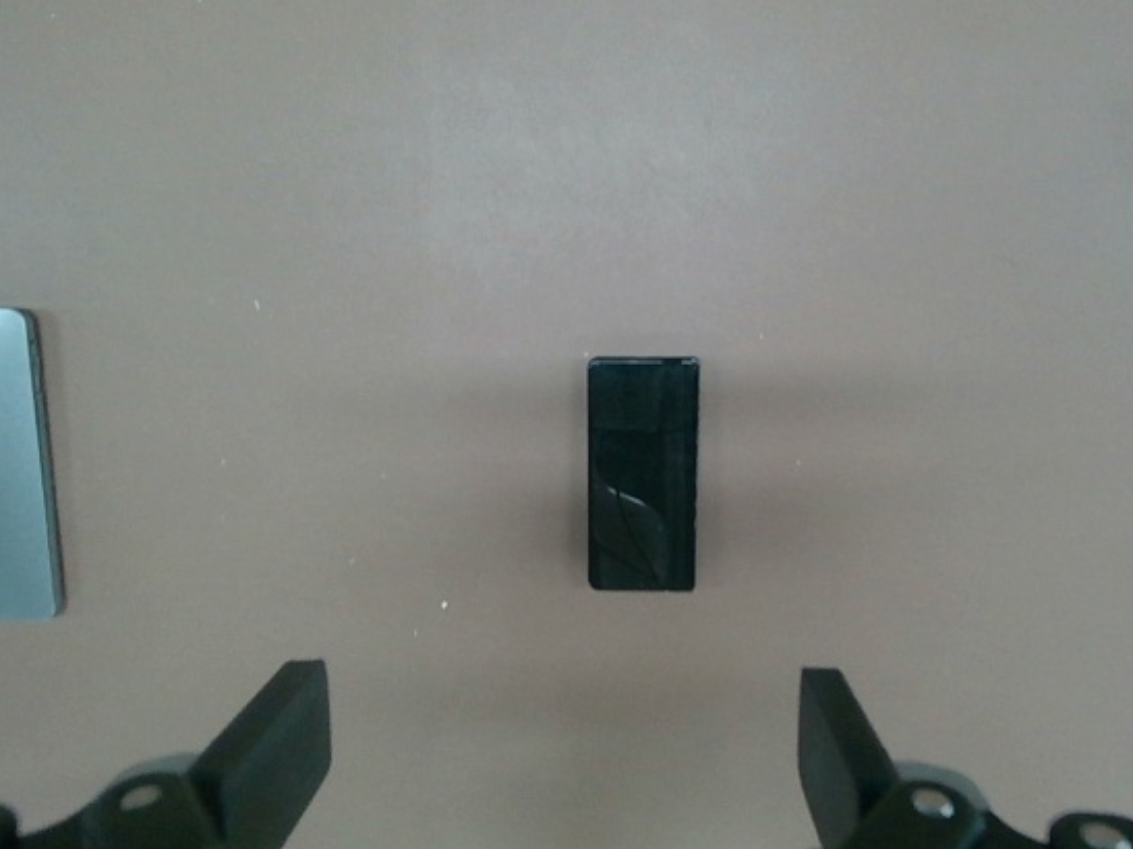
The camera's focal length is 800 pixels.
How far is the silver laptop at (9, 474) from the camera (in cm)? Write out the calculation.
Actual size: about 21.1 cm
Endpoints: (9, 309), (9, 618)
Size in the image = 618 - 309 = 309 px
Distance = focal length * actual size / size in the image = 800 * 21.1 / 309 = 54.6 cm
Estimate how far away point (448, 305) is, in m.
0.51
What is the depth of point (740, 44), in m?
0.48
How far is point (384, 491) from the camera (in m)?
0.53
